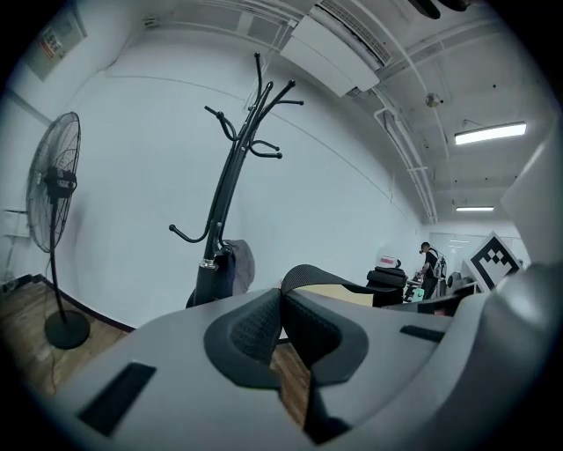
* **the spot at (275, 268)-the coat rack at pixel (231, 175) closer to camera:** The coat rack at pixel (231, 175).
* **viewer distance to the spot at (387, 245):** 2.07 meters.
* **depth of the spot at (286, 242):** 1.19 meters.
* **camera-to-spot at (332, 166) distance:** 1.43 meters.
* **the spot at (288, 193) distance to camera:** 1.19 meters.
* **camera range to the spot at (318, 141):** 1.34 meters.
